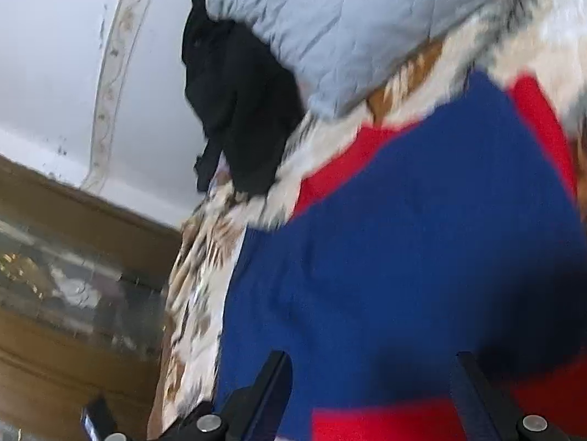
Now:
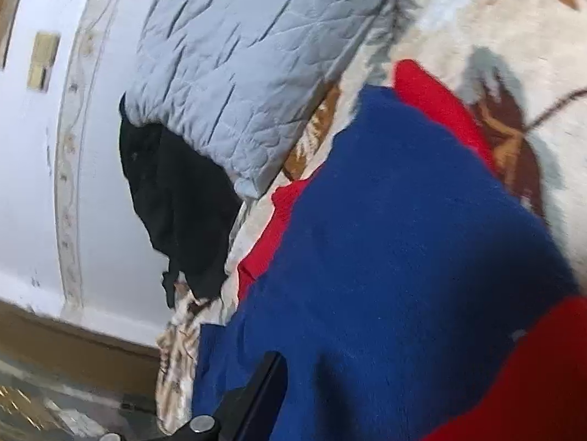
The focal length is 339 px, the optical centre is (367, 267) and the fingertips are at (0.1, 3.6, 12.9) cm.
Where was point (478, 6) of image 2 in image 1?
out of view
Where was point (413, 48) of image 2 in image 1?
[529, 52]
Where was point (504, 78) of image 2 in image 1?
out of view
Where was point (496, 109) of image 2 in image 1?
out of view
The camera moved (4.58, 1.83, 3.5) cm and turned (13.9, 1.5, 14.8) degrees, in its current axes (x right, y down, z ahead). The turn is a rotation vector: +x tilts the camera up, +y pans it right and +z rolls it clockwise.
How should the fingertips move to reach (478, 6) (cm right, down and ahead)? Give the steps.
Same point in image 1: out of view, so can't triangulate
Depth ≈ 15.5 cm
Right of the camera ≈ 6.9 cm
Down from the camera ≈ -16.1 cm
Offset = (right, down, depth) - fingertips = (6.9, -16.1, 15.5) - (0.1, 3.6, 12.9) = (6.8, -19.7, 2.6) cm
Between the fingers? no
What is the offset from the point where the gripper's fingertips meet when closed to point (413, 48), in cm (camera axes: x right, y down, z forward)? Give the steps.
Same point in image 1: (529, 52)
Lens distortion: too large to triangulate
Depth ≈ 20.8 cm
Right of the camera ≈ 3.4 cm
Down from the camera ≈ -15.9 cm
Offset = (right, down, depth) - fingertips = (3.4, -15.9, 20.8) - (0.1, 3.6, 12.9) = (3.3, -19.5, 7.9) cm
Between the fingers? no
